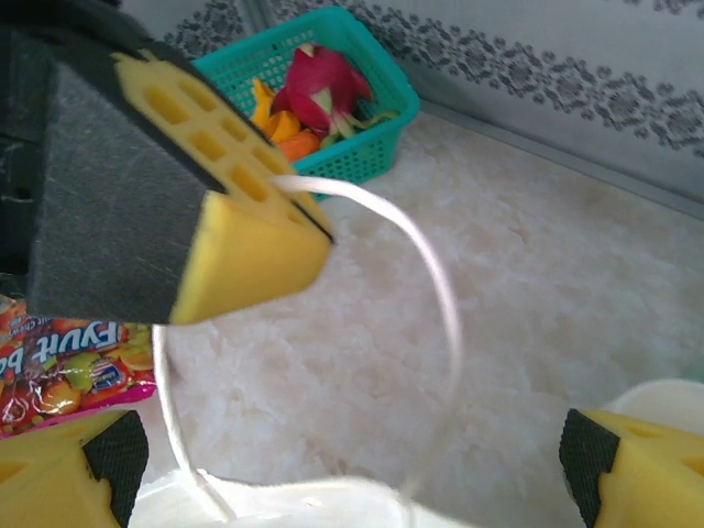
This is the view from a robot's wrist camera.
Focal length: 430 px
camera to the spot at pixel (x=58, y=20) distance pls
1. 9 cm
2. 23 cm
3. 6 cm
4. 15 cm
1
the spot at pixel (x=373, y=133) or the spot at pixel (x=579, y=448) nearer to camera
1. the spot at pixel (x=373, y=133)
2. the spot at pixel (x=579, y=448)
2
delta depth the spot at pixel (x=206, y=435) vs the spot at pixel (x=301, y=287)?
1. 32 cm
2. 7 cm
3. 15 cm
4. 66 cm
1
How far off is the spot at pixel (x=25, y=78) from whoever took this picture?
1. 8 cm
2. 14 cm
1
Depth of the spot at pixel (x=57, y=485) from the viewer?
1. 3 cm
2. 2 cm
3. 5 cm
4. 7 cm
4
